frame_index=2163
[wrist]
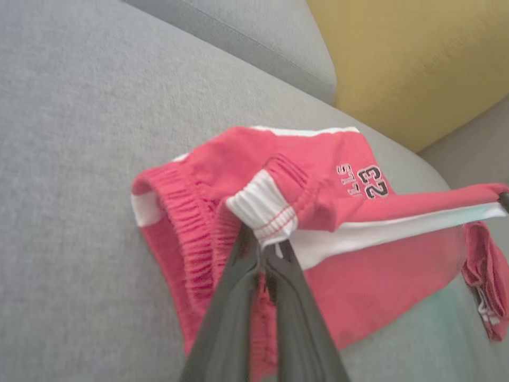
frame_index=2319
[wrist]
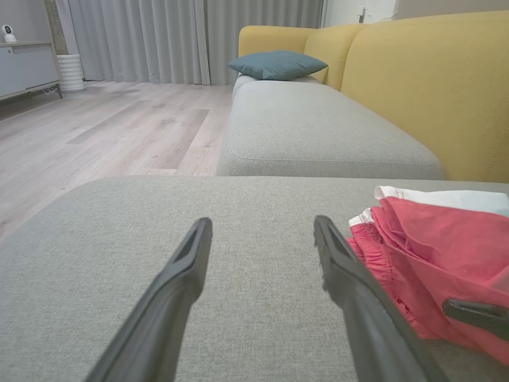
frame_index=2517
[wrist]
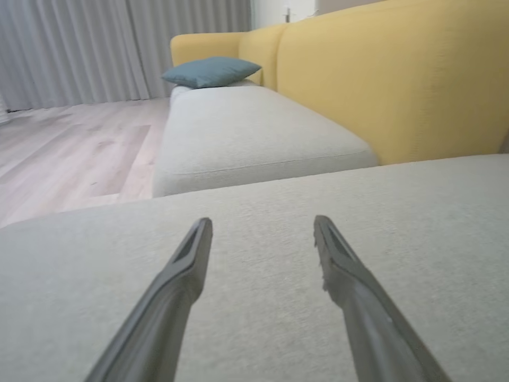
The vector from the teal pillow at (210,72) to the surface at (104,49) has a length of 233.7 cm.
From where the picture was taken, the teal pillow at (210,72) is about 153.9 cm away.
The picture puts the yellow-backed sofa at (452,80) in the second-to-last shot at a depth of 65.6 cm.
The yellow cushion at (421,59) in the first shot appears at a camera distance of 51.1 cm.
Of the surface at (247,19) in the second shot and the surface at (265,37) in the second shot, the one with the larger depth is the surface at (247,19) in the second shot.
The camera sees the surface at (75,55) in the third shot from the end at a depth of 17.7 cm.
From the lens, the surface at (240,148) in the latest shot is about 61.9 cm away.
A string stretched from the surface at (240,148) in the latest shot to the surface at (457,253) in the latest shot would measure 47.1 cm.
